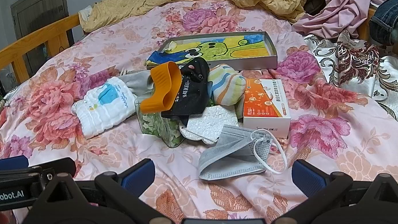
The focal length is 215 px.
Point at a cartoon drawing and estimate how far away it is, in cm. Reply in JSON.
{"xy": [220, 50], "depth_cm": 67.0}
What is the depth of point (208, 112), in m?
0.341
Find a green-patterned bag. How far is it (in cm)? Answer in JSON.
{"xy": [157, 124], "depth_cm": 35.6}
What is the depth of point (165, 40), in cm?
70.5
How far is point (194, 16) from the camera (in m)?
0.802
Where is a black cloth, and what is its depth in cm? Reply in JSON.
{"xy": [192, 93], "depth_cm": 33.3}
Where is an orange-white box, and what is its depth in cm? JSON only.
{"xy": [264, 108], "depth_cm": 34.4}
